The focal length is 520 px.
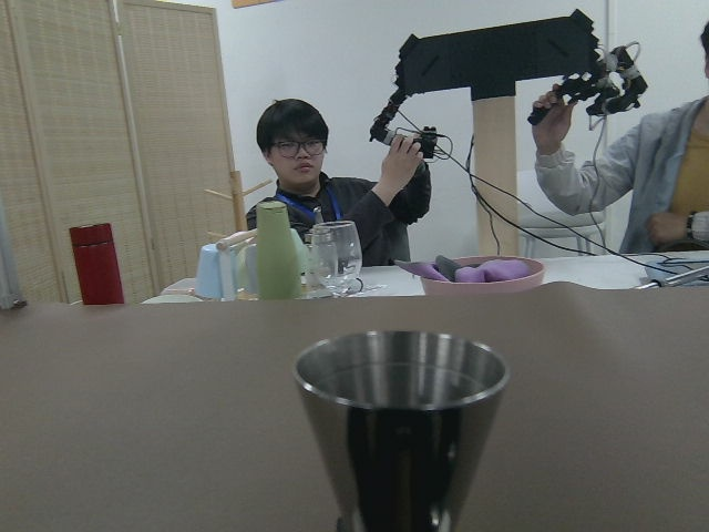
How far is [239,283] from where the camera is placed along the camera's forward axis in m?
0.885

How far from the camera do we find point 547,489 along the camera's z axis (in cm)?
27.9

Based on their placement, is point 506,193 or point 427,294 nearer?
point 427,294

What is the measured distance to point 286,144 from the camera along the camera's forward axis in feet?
4.431

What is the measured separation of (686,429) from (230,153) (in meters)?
2.054

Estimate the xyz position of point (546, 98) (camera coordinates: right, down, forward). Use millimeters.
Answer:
(454, -405, 1219)

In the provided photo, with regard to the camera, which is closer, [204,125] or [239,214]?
[239,214]

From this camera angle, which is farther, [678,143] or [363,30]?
[363,30]

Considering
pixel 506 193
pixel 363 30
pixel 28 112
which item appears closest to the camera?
pixel 506 193

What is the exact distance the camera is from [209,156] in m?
2.089

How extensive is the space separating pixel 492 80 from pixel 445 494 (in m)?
1.148

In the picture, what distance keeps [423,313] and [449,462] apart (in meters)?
0.468

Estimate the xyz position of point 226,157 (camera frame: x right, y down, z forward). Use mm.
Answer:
(-533, -461, 2137)

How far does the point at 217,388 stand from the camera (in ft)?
1.486

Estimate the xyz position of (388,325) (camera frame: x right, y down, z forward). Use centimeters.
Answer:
(3.7, 6.3, 57.3)

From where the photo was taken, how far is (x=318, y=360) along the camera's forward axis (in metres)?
0.182

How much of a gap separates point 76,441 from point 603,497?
1.165 feet

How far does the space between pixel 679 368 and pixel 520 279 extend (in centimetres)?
33.9

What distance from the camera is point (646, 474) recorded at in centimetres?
28.2

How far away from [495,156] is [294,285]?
2.089 feet

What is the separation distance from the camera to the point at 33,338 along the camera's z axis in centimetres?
66.0

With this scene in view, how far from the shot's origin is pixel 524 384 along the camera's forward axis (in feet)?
1.320

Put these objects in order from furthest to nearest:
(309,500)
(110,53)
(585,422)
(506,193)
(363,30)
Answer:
(363,30)
(110,53)
(506,193)
(585,422)
(309,500)
